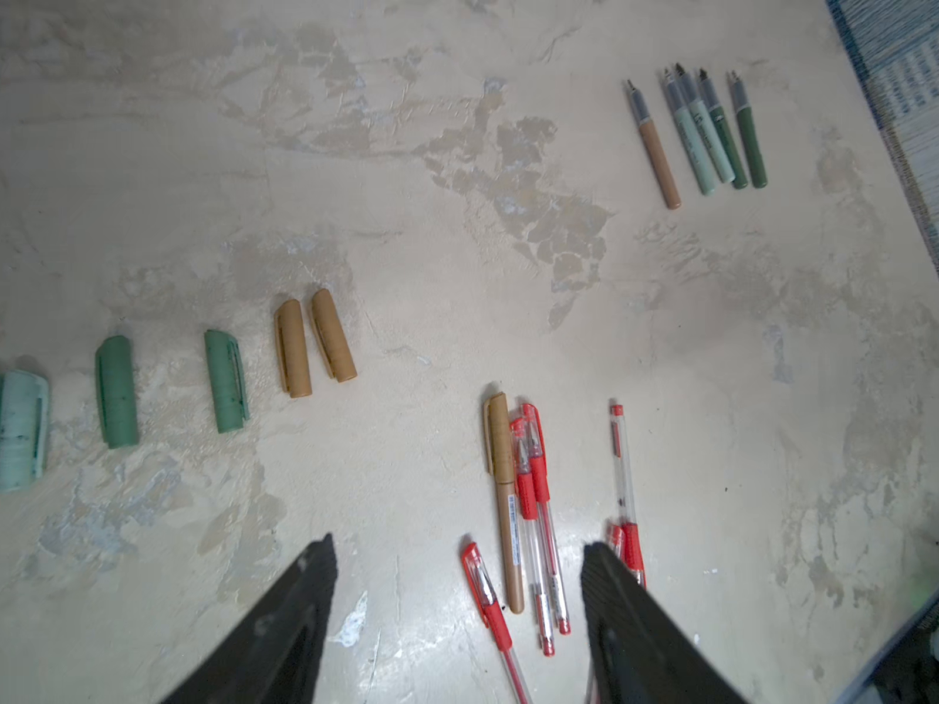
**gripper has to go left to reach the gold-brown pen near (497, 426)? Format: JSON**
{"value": false}

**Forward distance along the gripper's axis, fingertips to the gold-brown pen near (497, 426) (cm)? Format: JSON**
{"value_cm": 16}

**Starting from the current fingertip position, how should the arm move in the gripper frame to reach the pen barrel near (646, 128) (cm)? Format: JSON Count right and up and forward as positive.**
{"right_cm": 18, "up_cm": 9, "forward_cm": 35}

